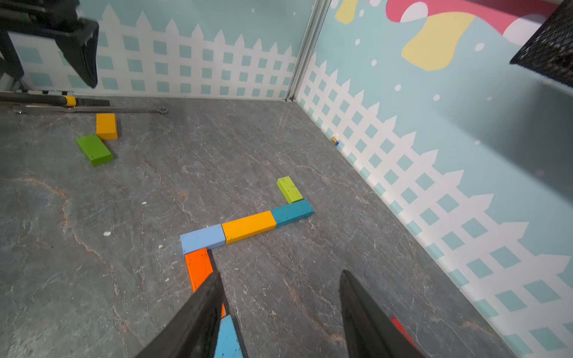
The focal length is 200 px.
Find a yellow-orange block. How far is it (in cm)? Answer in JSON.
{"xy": [239, 229], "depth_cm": 32.9}
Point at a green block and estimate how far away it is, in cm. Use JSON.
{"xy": [90, 143], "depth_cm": 34.9}
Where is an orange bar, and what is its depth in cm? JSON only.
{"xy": [200, 267], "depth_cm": 27.6}
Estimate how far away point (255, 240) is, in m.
0.342
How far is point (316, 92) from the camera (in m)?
0.716
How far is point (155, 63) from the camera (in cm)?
53.5
